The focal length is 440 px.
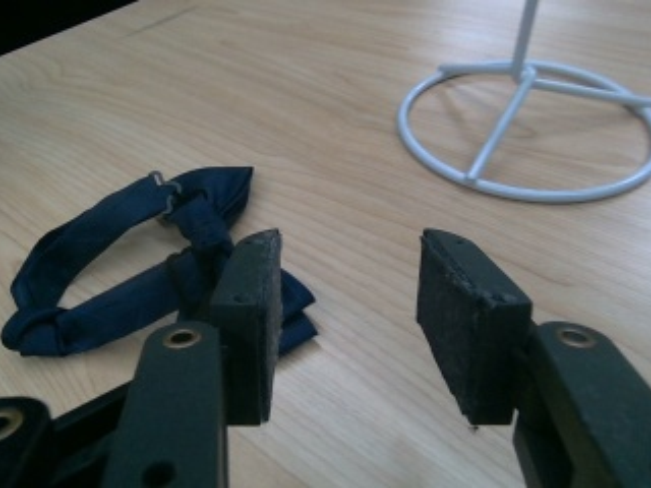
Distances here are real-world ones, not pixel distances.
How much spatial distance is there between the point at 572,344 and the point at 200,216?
15.4cm

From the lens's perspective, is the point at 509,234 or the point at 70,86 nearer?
the point at 509,234

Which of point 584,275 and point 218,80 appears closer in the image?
point 584,275

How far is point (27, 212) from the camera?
0.750ft

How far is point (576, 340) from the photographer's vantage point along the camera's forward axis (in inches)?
2.71

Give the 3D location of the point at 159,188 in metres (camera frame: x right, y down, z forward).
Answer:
(-0.076, -0.026, 0.201)

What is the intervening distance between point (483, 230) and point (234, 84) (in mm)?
204

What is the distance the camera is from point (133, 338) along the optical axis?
0.168 meters

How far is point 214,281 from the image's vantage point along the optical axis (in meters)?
0.163

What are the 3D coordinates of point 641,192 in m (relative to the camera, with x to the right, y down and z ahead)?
(0.146, -0.024, 0.205)

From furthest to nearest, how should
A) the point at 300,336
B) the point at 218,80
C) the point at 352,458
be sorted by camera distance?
the point at 218,80
the point at 300,336
the point at 352,458

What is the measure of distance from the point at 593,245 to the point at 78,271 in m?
0.221

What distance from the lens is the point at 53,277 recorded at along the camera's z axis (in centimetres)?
18.7

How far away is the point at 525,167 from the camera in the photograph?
22.3 centimetres

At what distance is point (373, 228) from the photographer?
7.94 inches

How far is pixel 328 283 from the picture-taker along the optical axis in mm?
182

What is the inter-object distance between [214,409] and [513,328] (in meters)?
0.048
